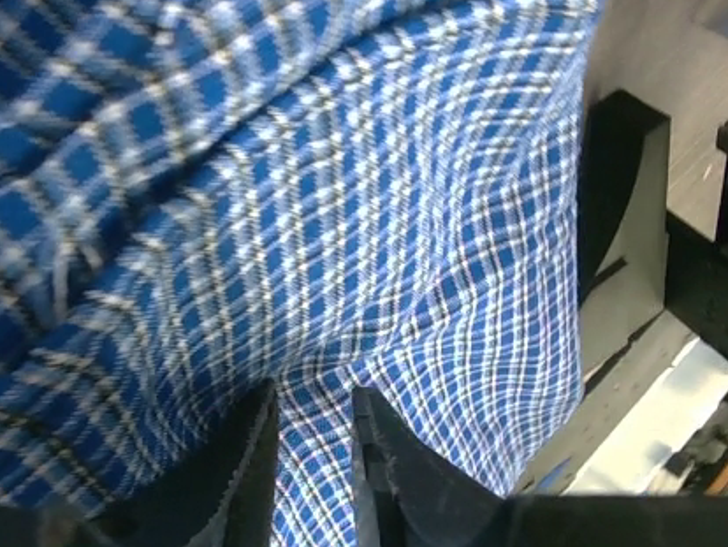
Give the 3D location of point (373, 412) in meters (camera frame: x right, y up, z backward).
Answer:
(0.002, -0.024, -0.121)

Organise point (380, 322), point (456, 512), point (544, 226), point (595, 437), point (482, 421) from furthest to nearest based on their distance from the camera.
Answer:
point (595, 437)
point (482, 421)
point (544, 226)
point (380, 322)
point (456, 512)

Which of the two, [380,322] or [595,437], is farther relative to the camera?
[595,437]

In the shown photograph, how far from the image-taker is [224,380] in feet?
0.397

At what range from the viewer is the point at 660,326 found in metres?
0.444

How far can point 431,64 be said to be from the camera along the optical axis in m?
0.114

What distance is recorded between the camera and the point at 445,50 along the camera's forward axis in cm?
11.5

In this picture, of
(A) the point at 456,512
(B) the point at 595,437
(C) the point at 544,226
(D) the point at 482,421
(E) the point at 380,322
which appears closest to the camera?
(A) the point at 456,512

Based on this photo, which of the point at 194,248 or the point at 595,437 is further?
the point at 595,437

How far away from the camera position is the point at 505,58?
127mm

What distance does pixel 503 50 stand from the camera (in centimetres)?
12.5

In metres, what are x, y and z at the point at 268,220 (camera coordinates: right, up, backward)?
(-0.015, 0.008, -0.107)

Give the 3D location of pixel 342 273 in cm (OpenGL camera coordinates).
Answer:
(-0.4, 0.0, -12.7)

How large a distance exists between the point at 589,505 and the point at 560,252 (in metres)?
0.148

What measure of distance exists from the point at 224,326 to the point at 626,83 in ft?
0.537

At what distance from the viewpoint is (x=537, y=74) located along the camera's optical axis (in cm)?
13.5

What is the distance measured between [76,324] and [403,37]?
2.51 inches

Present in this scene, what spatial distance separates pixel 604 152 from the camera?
0.210 m

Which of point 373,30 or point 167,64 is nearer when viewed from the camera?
point 167,64

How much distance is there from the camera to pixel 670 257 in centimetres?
24.6

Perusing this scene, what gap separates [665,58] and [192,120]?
196mm

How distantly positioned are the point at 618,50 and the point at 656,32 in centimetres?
2.3
